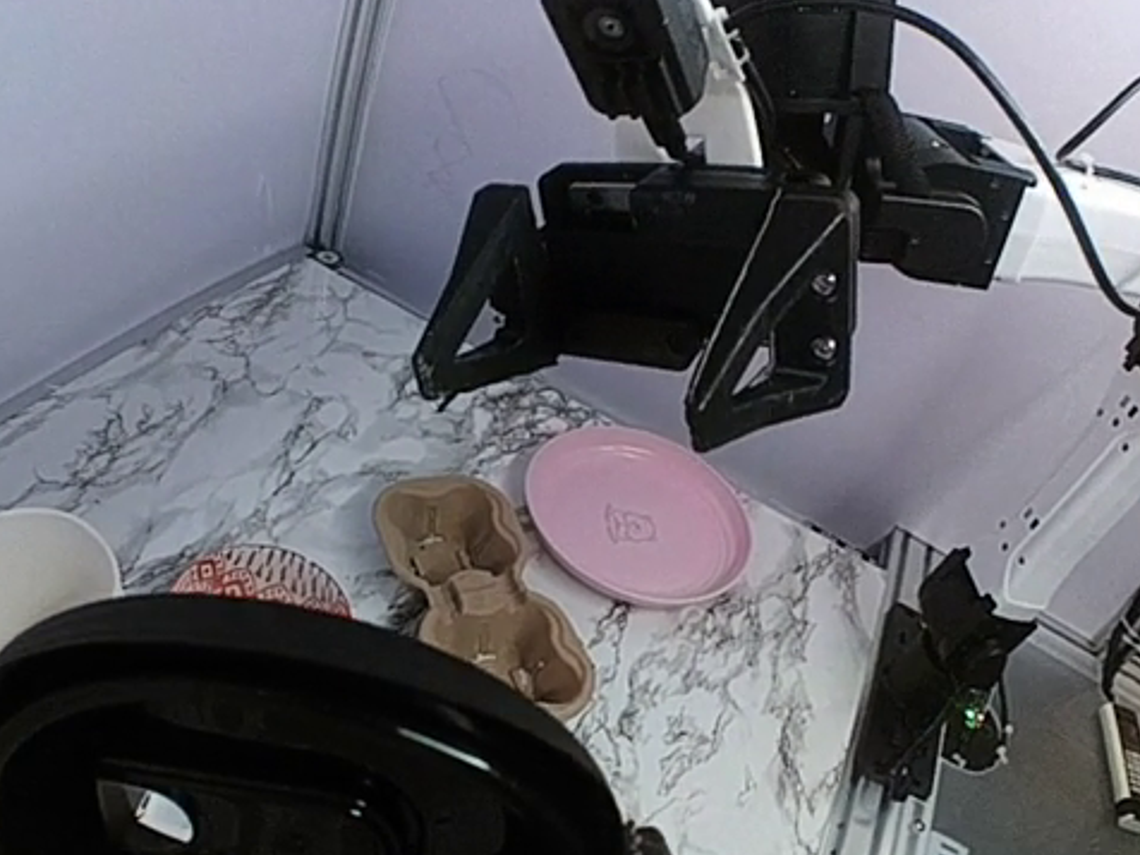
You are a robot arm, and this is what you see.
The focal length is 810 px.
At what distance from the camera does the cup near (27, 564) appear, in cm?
29 cm.
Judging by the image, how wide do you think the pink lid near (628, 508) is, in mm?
Something like 200 mm.
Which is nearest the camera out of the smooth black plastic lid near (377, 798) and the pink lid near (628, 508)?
The smooth black plastic lid.
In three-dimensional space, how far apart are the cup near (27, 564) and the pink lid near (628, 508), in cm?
Close to 49 cm.
